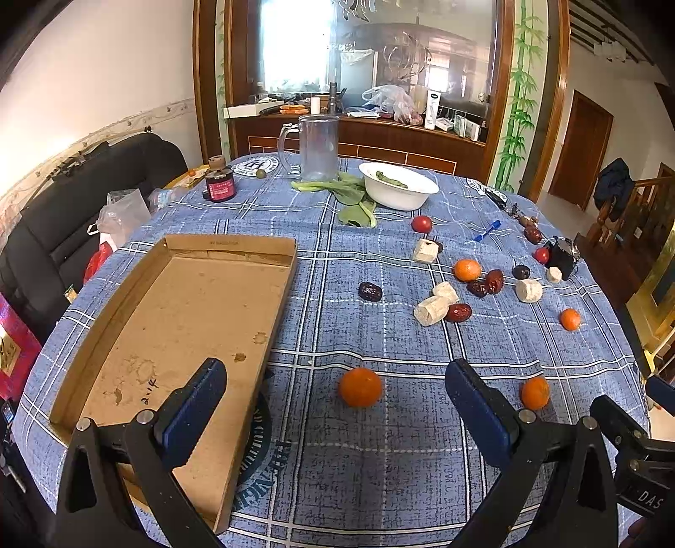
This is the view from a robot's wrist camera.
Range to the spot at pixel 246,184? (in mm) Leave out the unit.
519
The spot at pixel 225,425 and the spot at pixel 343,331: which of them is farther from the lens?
spot at pixel 343,331
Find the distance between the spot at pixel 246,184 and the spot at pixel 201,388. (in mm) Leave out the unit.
531
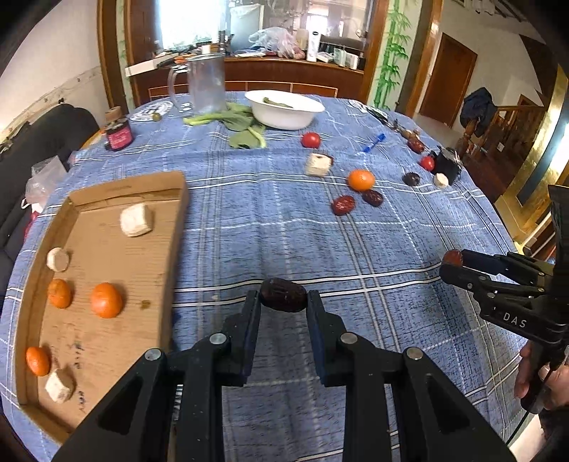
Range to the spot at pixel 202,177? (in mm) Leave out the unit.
273
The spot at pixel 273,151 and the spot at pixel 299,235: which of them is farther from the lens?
spot at pixel 273,151
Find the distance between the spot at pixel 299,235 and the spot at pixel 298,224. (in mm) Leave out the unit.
14
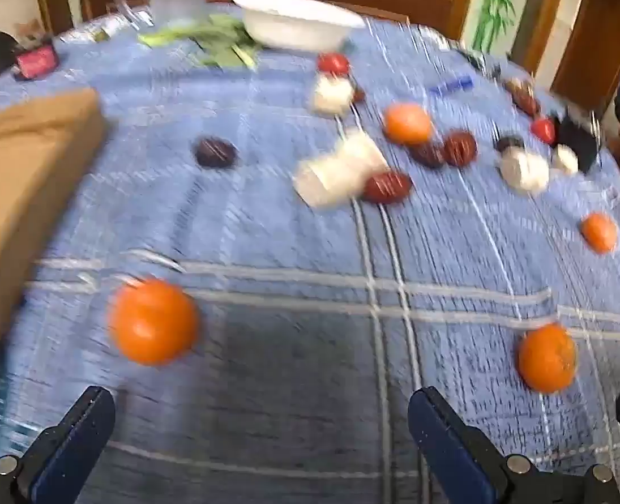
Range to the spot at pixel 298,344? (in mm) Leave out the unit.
139
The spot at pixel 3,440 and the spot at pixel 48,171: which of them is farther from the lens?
spot at pixel 48,171
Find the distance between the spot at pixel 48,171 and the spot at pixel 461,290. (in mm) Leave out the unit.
229
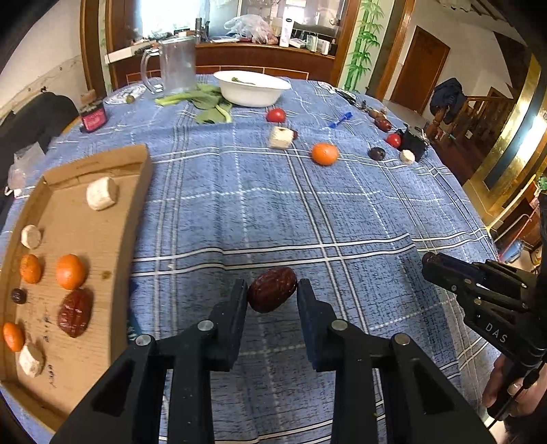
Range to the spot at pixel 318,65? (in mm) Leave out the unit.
712
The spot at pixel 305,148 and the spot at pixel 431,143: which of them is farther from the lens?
spot at pixel 431,143
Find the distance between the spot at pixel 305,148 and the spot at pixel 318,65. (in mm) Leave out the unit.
765
